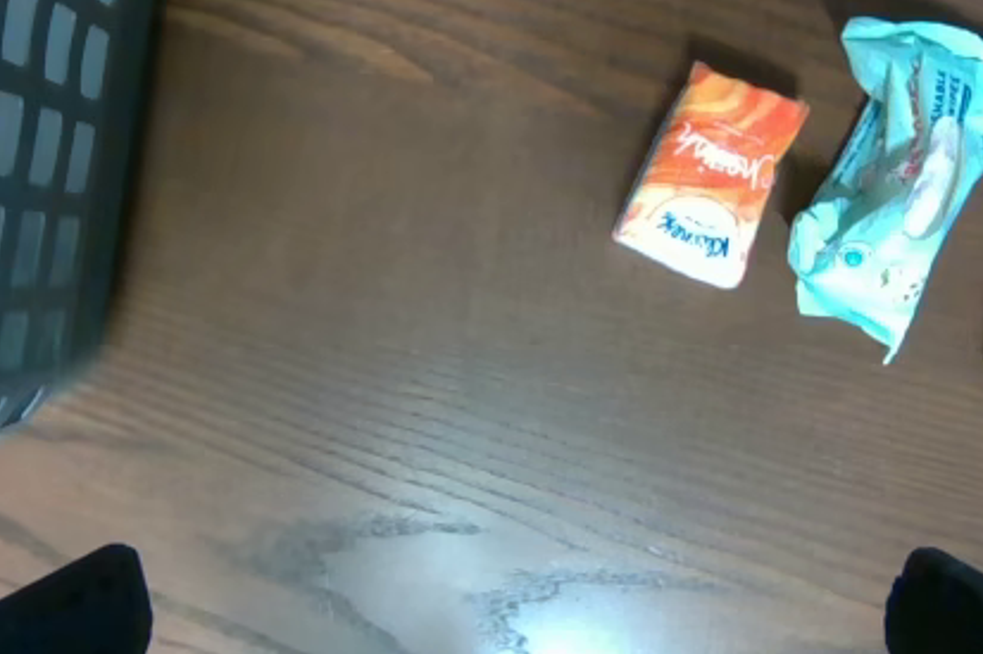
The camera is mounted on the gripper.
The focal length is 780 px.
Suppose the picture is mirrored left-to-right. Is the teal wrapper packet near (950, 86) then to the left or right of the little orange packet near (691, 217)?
Left
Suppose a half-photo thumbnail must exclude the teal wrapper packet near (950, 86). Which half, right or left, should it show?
Left
